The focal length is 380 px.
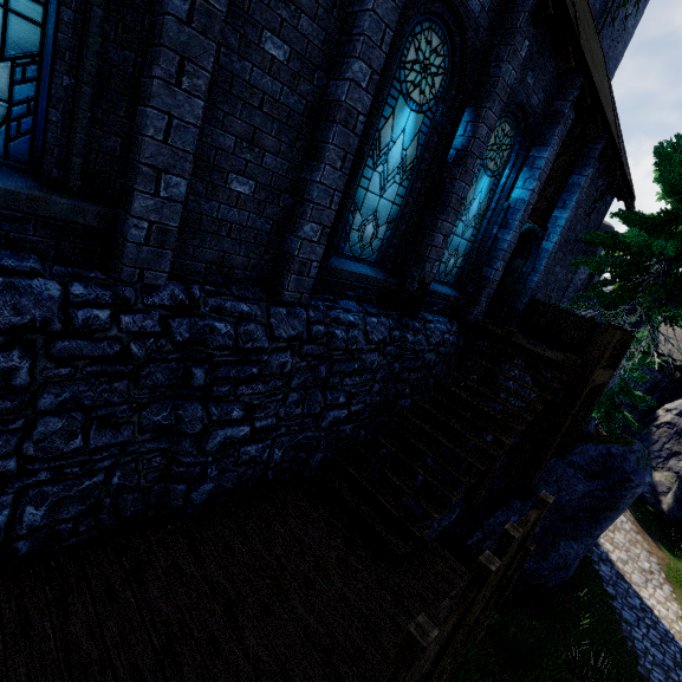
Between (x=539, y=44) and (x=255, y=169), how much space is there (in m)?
6.64

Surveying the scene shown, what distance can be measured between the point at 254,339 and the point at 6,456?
2.64 m

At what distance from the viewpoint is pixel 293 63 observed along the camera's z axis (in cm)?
440

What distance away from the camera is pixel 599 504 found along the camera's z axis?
11.0m

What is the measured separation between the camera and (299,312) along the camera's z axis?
5.54m

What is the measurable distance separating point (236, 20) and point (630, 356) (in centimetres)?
2987

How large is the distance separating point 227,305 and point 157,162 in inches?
67.8

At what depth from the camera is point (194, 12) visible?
3.27m

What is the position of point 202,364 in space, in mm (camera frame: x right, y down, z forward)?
(-1669, 287, 4647)

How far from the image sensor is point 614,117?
1171cm

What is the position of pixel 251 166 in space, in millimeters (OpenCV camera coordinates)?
(-1078, -2114, 4600)

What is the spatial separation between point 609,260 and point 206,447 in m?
13.1

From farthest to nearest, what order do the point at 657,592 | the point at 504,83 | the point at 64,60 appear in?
1. the point at 657,592
2. the point at 504,83
3. the point at 64,60

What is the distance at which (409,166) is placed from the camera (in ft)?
21.1

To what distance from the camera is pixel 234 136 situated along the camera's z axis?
433 cm

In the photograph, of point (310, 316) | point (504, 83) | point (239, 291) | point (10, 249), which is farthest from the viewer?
point (504, 83)

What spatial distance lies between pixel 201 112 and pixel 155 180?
780mm

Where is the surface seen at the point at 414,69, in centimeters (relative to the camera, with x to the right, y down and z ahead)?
(111, -408, 563)

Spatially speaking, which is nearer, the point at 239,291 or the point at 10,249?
the point at 10,249

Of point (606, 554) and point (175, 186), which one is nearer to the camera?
point (175, 186)

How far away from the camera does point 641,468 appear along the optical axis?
10.8 metres

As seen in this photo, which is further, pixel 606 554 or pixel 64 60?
pixel 606 554

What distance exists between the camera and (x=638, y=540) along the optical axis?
17188 mm
